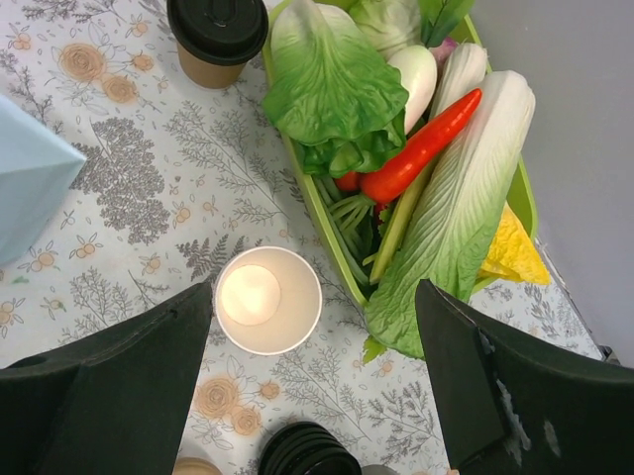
Operator: closer one? point 387,311 / point 367,376
Robot: point 387,311
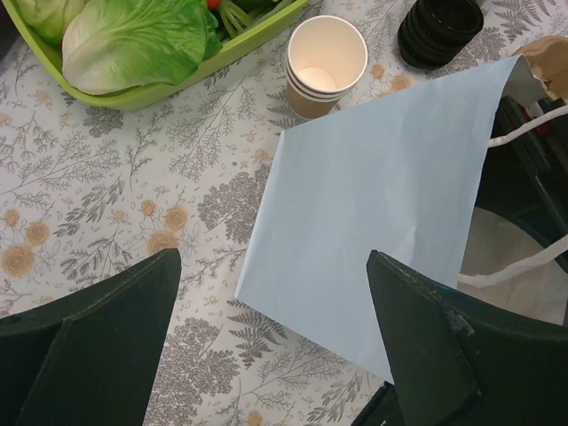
Operator: closer one? point 330,78 / point 375,271
Robot: point 375,271
